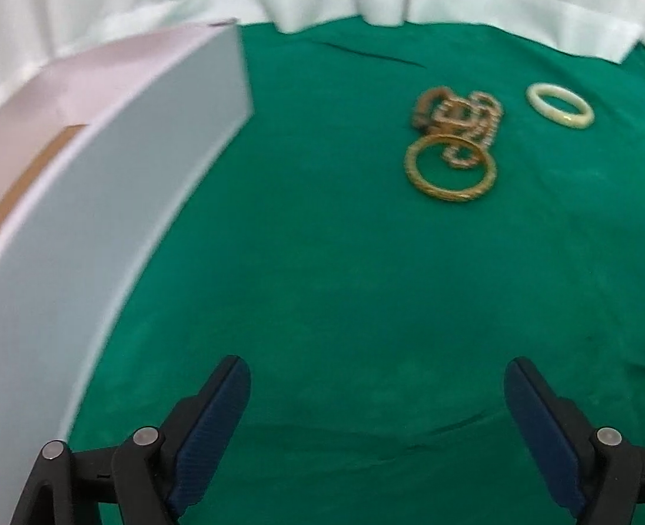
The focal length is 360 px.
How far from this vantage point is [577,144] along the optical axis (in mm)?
275

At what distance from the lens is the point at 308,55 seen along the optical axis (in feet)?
1.310

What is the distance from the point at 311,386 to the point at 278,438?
0.106ft

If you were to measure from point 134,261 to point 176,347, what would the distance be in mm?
64

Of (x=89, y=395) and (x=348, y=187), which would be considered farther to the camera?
(x=348, y=187)

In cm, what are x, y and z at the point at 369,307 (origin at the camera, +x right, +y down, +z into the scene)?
(2.6, 2.6, 20.3)

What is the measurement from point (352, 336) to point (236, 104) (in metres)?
0.227

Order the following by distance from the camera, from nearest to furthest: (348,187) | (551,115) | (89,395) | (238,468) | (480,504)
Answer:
1. (480,504)
2. (238,468)
3. (89,395)
4. (348,187)
5. (551,115)

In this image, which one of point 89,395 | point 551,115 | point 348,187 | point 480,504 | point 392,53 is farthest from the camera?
point 392,53

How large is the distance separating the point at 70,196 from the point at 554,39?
640 millimetres

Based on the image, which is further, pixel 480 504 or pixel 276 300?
pixel 276 300

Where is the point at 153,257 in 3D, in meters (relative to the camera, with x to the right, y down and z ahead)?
(-0.121, -0.004, 0.239)

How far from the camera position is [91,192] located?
0.166 meters

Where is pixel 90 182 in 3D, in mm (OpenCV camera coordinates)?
(-127, -42, 164)

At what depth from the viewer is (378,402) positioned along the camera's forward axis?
172 millimetres

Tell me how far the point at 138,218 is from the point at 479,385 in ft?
0.740

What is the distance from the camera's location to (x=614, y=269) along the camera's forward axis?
0.197 m

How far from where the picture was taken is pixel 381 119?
0.308 metres

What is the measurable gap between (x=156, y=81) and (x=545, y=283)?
0.279 m

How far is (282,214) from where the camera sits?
0.251m

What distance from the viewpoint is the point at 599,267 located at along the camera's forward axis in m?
0.199

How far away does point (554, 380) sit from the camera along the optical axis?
0.163 metres

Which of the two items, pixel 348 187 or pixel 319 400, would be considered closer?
pixel 319 400
